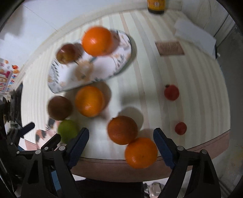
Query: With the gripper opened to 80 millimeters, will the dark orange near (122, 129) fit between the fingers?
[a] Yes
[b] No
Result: [a]
